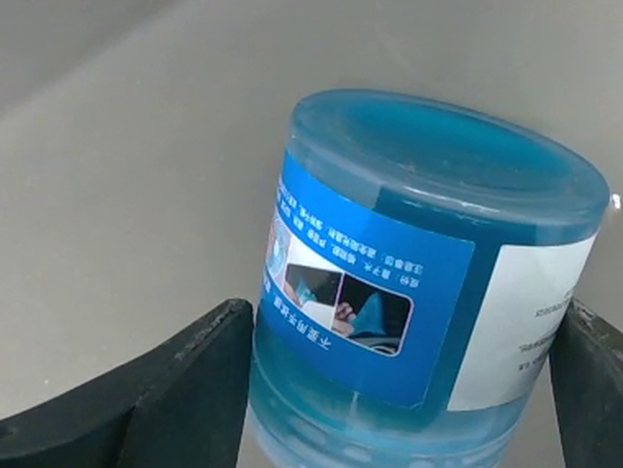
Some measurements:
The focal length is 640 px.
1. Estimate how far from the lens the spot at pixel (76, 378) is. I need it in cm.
Approximately 23.3 centimetres
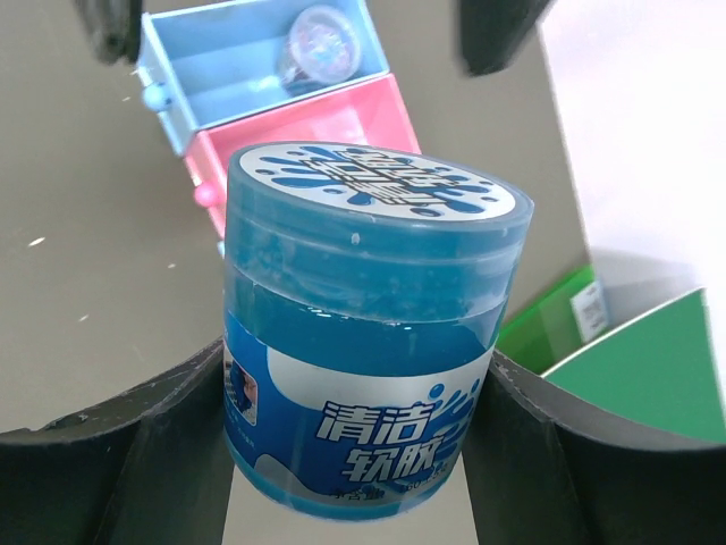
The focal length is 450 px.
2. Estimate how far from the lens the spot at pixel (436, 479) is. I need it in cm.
Approximately 10.3 centimetres
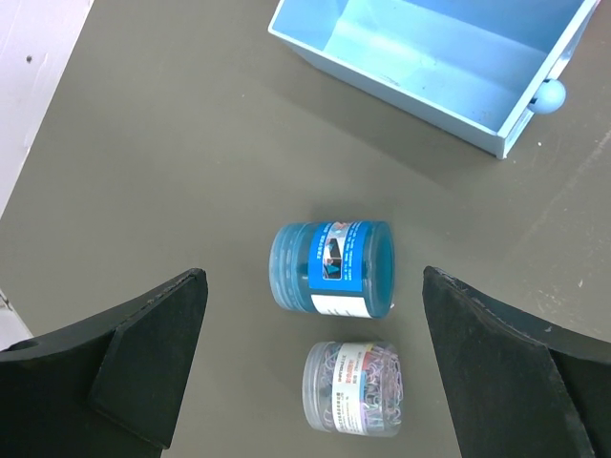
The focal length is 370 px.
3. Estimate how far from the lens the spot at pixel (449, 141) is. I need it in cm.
Approximately 26.4 centimetres
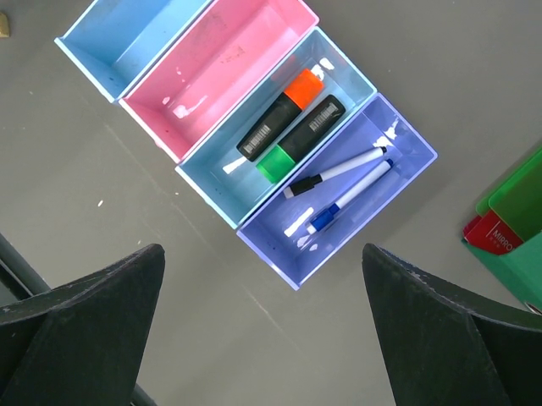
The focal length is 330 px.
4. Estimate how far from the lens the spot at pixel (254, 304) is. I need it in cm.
Approximately 37.4 centimetres
